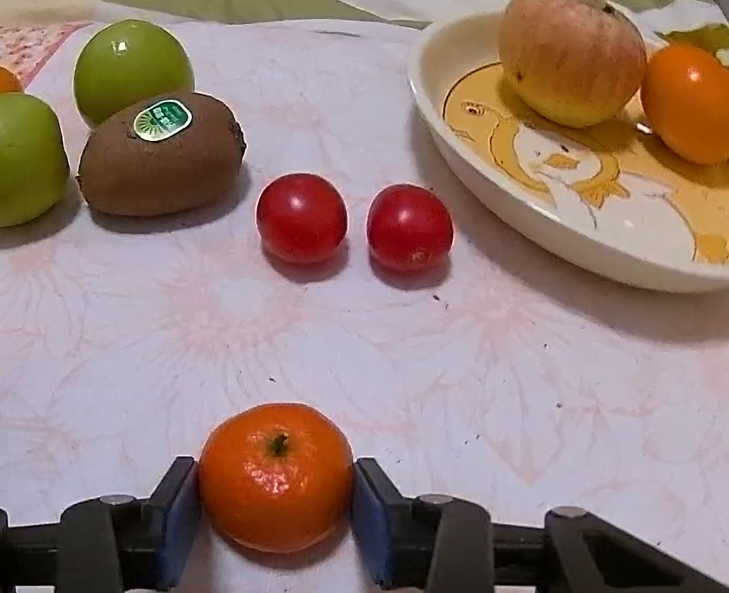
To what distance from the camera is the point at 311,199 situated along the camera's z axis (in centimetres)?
20.4

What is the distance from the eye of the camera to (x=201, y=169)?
0.698 feet

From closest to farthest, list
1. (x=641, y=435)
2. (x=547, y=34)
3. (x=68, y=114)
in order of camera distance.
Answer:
1. (x=641, y=435)
2. (x=547, y=34)
3. (x=68, y=114)

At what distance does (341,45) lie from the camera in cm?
32.1

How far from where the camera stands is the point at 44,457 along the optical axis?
0.160m

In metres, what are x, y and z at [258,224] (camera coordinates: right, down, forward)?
(-0.036, -0.025, 0.210)

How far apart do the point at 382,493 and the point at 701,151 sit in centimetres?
23.9

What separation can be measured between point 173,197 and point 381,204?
0.075 meters

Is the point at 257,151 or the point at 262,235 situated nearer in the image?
the point at 262,235

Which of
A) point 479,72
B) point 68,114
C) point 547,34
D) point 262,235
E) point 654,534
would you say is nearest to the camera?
point 654,534

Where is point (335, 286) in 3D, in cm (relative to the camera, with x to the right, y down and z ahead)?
(-1.0, -0.4, 21.3)

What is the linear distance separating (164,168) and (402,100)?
5.21 inches

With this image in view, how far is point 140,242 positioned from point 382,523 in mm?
156

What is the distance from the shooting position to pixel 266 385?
184mm

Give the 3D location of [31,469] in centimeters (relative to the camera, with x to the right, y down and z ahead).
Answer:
(-9.7, 5.1, 15.7)

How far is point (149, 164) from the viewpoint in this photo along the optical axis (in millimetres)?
205

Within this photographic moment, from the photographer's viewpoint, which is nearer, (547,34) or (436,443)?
(436,443)

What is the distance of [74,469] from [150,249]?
0.292 ft

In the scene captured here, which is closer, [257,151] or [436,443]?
[436,443]

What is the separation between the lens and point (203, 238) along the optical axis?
0.728 ft

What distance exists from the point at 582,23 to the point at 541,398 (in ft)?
0.524

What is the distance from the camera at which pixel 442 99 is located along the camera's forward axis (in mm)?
276

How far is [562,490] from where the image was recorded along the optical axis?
171mm
